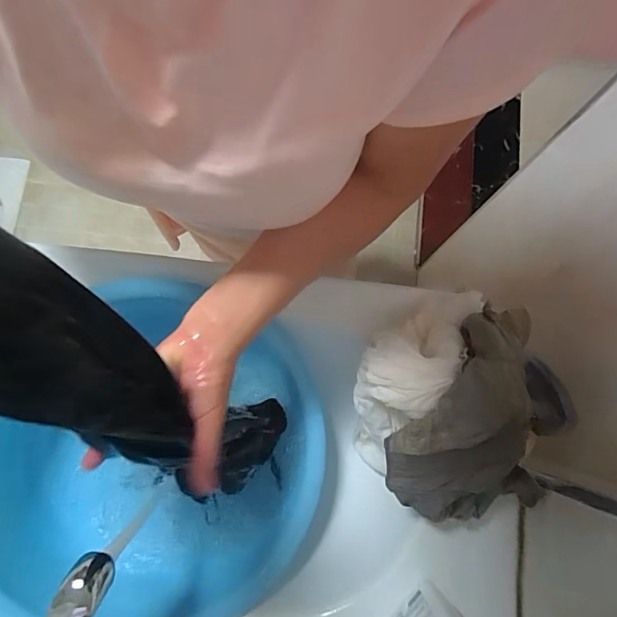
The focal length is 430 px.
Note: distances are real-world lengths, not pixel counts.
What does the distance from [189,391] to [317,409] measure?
201 millimetres

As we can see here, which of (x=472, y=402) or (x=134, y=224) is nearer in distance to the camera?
(x=472, y=402)

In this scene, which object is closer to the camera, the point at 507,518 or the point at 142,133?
the point at 142,133

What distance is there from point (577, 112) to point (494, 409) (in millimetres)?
437

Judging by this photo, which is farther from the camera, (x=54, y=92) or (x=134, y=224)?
(x=134, y=224)

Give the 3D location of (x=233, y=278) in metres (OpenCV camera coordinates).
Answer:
(-0.062, -0.025, 0.359)

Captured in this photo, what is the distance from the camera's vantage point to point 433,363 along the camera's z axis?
409 mm

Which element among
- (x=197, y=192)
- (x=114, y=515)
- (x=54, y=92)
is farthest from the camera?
(x=114, y=515)

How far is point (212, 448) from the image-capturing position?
339 mm

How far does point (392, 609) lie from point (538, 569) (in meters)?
0.149

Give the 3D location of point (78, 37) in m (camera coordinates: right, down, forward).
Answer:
(-0.110, -0.130, 0.208)

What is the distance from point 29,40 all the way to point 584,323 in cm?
56.7

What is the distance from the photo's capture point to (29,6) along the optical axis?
0.198 m

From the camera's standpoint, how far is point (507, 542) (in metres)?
0.443

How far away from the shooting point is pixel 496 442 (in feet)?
1.312

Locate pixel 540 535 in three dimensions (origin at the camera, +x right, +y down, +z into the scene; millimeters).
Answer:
(226, 222, 423)

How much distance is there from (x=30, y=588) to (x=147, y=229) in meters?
1.048

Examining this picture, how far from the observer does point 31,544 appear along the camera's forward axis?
434 mm

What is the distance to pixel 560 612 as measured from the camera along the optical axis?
38.8 cm

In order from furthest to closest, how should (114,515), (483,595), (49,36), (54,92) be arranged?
(114,515)
(483,595)
(54,92)
(49,36)

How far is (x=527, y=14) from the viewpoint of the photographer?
0.601 feet

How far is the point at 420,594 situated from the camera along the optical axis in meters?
0.432

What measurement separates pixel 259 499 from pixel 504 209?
614 mm
